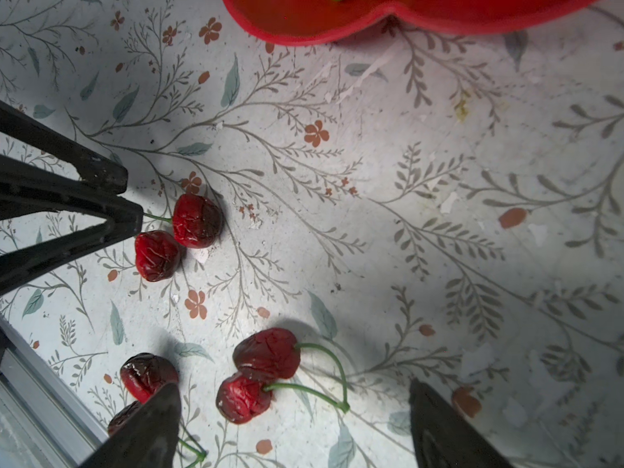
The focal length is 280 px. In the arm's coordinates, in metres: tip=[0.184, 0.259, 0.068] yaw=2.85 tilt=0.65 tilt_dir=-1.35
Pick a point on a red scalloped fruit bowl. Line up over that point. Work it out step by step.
Red scalloped fruit bowl: at (290, 23)
Spot straight below the gripper: (329, 355)
Gap right in the picture ≈ -0.006 m
Gap up in the picture ≈ 0.140 m
Picture right, in the arm's axes = (cos(yaw), sin(yaw)) = (cos(2.85), sin(2.85)) = (-0.958, 0.287)
Picture up, in the arm's axes = (-sin(yaw), cos(yaw)) = (-0.287, -0.958)
Move = gap right × picture right + gap up × picture up = -0.006 × (-0.958, 0.287) + 0.140 × (-0.287, -0.958) = (-0.034, -0.136) m
Target = tip + move = (0.184, 0.259) + (-0.034, -0.136) = (0.150, 0.123) m
Distance to move = √((-0.034)² + (-0.136)²) = 0.140 m
Lined up already (within 0.02 m)? 0.140 ≥ 0.02, so no
